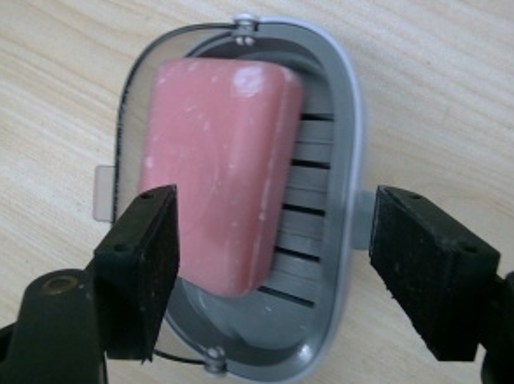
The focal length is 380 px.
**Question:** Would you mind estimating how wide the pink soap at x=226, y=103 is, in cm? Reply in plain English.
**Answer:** Width-wise, the pink soap at x=226, y=103 comes in at 6.3 cm.

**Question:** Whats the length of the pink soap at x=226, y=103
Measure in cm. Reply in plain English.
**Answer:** The estimate for the length of the pink soap at x=226, y=103 is 9.1 cm.

